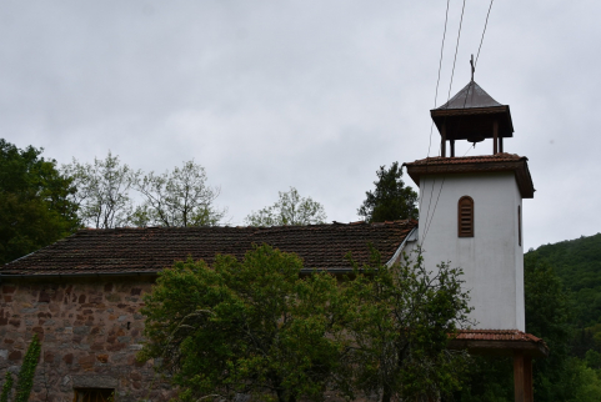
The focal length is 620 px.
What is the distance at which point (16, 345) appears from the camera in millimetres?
12672

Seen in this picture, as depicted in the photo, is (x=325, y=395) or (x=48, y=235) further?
(x=48, y=235)

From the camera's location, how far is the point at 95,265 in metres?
13.1

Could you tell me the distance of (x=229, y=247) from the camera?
541 inches

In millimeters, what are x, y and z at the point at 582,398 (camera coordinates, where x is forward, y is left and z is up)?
(22921, -10409, -7294)

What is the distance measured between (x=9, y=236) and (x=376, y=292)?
811 inches

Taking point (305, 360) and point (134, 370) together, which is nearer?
point (305, 360)

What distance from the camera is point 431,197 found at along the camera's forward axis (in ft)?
45.3

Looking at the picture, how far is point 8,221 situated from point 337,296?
20336 millimetres

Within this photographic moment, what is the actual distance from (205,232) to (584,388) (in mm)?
17645

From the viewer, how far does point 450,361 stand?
8655 mm

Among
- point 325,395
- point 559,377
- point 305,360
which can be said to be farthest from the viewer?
point 559,377

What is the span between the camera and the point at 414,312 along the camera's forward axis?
8853mm

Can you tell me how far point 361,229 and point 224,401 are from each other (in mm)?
4807

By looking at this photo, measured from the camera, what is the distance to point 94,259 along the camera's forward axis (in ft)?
44.4

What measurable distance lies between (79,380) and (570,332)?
18.2m

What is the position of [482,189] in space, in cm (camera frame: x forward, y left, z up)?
(1348, -397, 26)

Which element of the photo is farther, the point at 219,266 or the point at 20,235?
the point at 20,235

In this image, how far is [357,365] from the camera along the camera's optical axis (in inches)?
365

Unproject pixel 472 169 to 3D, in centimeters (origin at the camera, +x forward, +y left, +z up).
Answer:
(1350, -376, 70)

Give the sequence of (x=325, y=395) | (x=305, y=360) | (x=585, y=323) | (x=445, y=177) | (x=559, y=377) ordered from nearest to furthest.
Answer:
(x=305, y=360) → (x=325, y=395) → (x=445, y=177) → (x=559, y=377) → (x=585, y=323)

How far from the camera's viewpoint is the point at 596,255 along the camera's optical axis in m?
54.5

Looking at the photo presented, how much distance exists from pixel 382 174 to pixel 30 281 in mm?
19719
